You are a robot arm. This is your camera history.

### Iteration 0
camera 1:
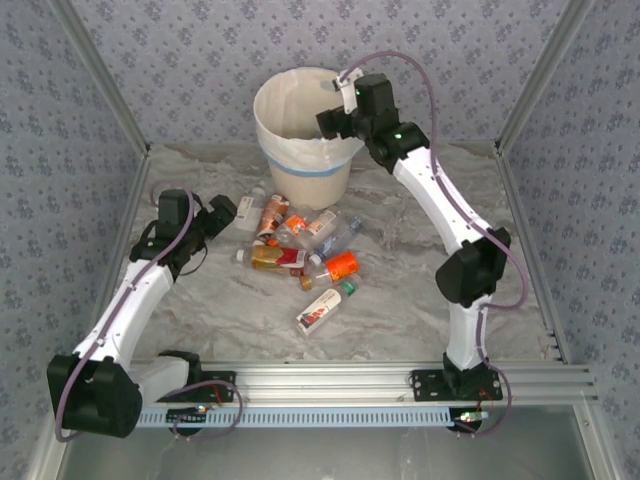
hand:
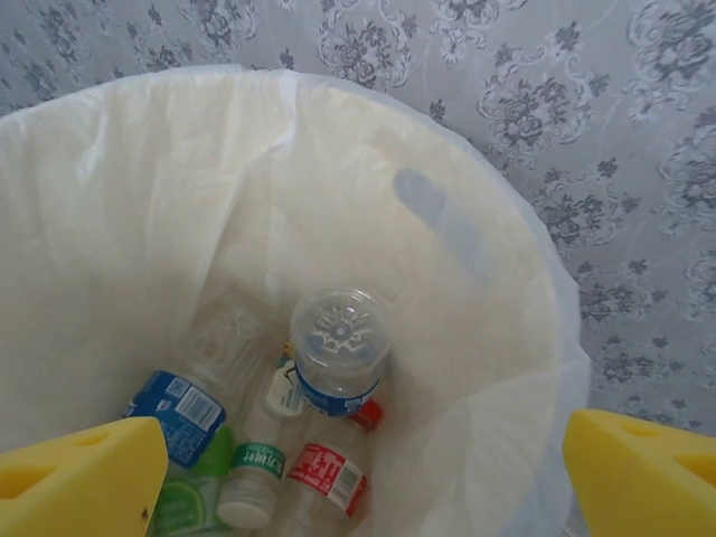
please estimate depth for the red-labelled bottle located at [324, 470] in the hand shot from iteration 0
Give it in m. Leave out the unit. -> 0.339

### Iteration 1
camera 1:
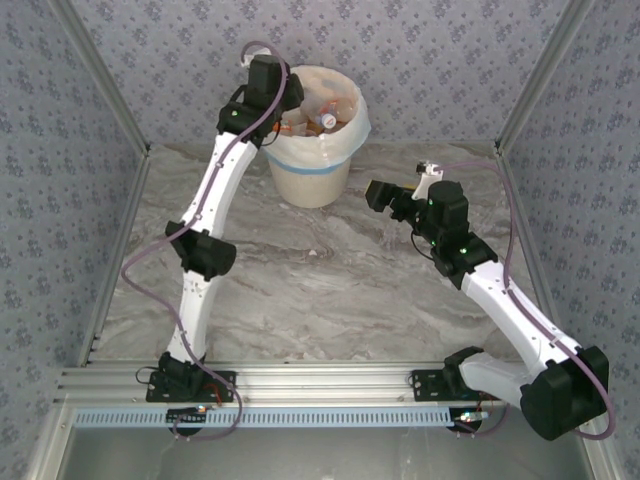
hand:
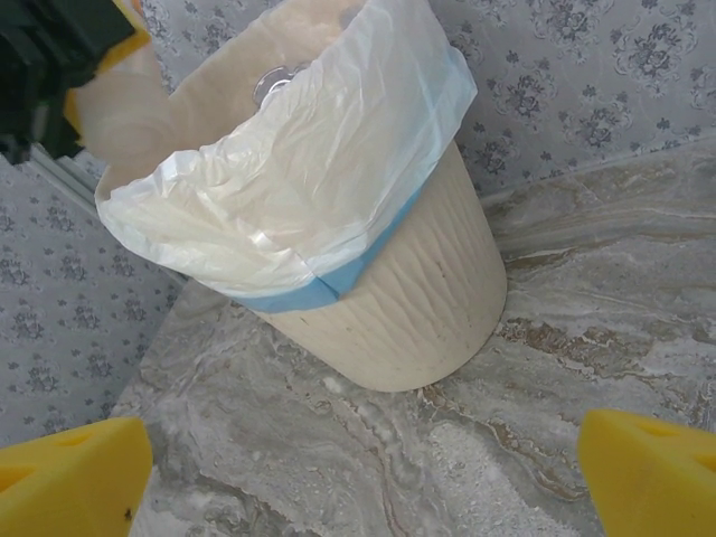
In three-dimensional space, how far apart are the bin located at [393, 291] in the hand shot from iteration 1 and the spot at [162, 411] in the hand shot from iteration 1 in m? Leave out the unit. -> 0.480
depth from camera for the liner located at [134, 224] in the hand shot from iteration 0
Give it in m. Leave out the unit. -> 0.272
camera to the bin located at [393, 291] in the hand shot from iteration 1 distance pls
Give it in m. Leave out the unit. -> 0.306
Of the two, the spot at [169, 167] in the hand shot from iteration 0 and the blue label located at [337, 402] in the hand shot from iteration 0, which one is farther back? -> blue label located at [337, 402] in the hand shot from iteration 0
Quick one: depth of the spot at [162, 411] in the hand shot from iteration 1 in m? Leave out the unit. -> 0.623
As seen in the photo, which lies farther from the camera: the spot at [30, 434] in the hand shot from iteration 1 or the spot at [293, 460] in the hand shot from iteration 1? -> spot at [30, 434] in the hand shot from iteration 1
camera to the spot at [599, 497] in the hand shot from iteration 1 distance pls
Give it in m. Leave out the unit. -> 0.088
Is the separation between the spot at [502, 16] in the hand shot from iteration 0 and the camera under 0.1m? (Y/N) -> N
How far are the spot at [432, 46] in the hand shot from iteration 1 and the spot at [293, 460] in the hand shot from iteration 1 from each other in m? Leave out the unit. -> 0.397
